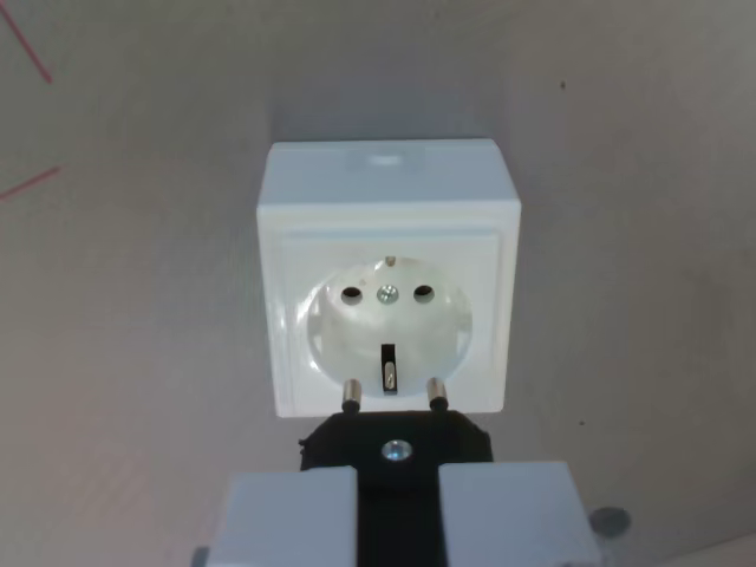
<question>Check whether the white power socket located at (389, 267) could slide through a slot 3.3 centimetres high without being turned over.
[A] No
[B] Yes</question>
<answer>[A] No</answer>
